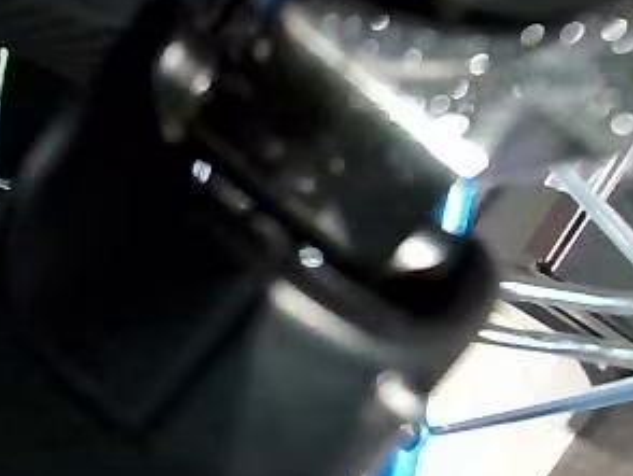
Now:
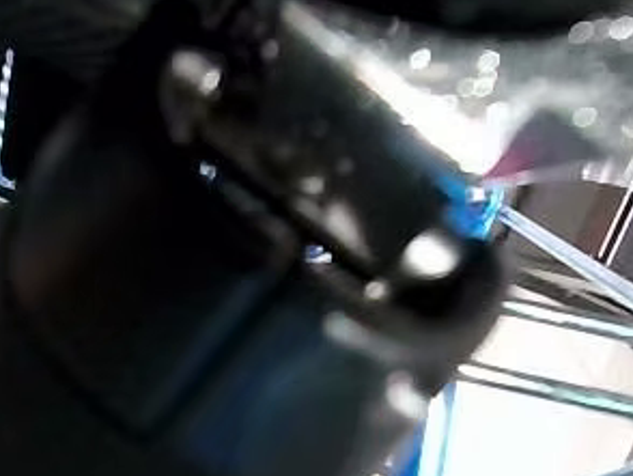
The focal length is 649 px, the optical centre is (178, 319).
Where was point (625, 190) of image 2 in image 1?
[577, 207]
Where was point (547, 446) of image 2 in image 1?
[481, 441]
